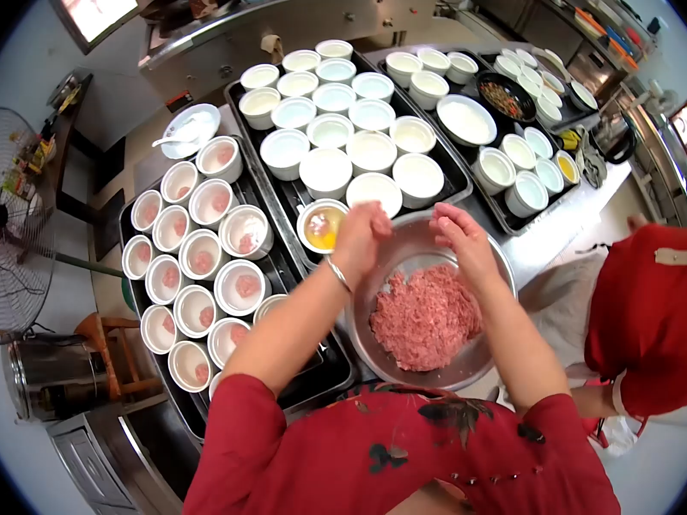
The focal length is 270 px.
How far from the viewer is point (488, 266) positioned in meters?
0.289

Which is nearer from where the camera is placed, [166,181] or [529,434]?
[529,434]

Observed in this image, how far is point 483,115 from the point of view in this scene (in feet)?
1.784

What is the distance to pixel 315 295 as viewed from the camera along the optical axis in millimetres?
307

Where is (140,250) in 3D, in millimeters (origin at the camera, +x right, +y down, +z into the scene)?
(-455, -14, 464)

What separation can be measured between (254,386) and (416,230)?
0.387 meters

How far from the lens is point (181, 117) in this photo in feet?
1.753

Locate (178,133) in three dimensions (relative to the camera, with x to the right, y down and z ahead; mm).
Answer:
(-443, -327, 547)

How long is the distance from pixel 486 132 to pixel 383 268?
1.460ft

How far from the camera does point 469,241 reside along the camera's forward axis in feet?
0.988

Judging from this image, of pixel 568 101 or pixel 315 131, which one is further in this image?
pixel 568 101

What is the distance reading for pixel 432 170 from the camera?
47.5 centimetres

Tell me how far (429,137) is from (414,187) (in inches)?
5.39

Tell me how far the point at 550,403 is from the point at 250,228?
0.586 meters

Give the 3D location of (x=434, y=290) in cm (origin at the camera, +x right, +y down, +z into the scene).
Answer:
(16.2, 5.9, 44.7)

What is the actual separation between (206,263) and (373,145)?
1.313 feet

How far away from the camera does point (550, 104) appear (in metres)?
0.529

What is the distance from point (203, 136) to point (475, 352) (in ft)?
2.636

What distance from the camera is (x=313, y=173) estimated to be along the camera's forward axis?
47.0 centimetres

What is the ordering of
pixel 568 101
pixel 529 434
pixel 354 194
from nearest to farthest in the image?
pixel 529 434 < pixel 354 194 < pixel 568 101

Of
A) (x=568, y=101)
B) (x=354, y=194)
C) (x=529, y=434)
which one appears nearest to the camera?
(x=529, y=434)

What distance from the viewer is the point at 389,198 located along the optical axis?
0.458 meters
